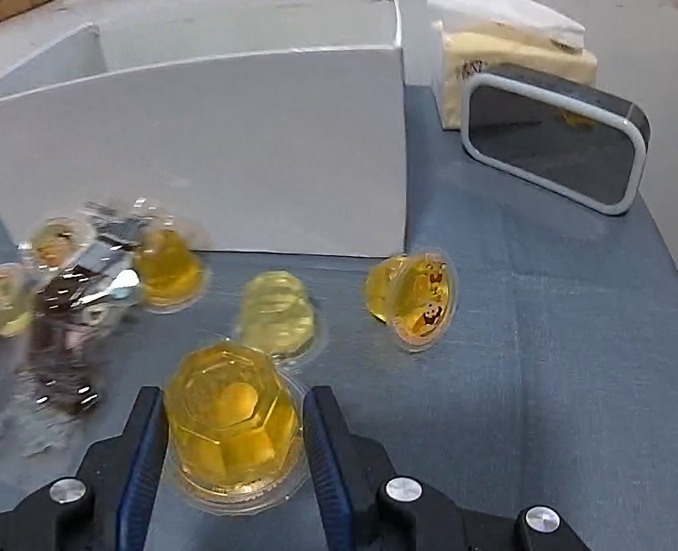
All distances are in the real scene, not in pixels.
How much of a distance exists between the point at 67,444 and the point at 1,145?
0.192 metres

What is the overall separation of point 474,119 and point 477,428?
0.733 ft

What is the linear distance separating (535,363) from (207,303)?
173 millimetres

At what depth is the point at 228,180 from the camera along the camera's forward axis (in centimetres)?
24.1

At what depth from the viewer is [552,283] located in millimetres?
246

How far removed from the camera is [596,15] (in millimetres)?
426

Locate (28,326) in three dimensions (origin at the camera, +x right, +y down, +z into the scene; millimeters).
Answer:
(-180, 30, 232)

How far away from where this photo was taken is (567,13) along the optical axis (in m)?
0.435

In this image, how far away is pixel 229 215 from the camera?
0.258 metres

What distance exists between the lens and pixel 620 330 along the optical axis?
22.0cm

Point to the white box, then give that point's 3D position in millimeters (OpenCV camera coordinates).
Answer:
(210, 156), at (-65, -62, 231)

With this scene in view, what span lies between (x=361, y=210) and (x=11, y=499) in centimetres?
22.5

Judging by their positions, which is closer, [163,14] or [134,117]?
[134,117]

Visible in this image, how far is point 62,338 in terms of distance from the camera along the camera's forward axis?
0.693 ft

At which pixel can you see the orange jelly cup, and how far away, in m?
(234,425), 0.105 m

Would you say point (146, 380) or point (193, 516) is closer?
point (193, 516)

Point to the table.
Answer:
(586, 402)

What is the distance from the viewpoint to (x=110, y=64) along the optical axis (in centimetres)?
39.4

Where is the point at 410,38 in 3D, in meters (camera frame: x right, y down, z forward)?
(0.094, -0.268, 0.494)
